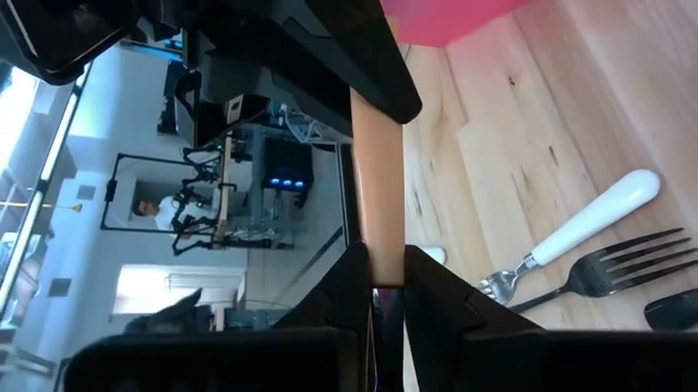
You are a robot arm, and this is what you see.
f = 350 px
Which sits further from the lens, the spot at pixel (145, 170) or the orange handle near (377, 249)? the spot at pixel (145, 170)
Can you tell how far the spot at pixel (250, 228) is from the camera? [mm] 3454 mm
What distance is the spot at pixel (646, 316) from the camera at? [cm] 18.3 cm
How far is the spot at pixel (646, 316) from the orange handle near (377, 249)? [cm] 18.1 cm
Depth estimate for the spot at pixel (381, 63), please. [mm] 103 mm
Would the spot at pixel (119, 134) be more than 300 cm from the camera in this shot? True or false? true
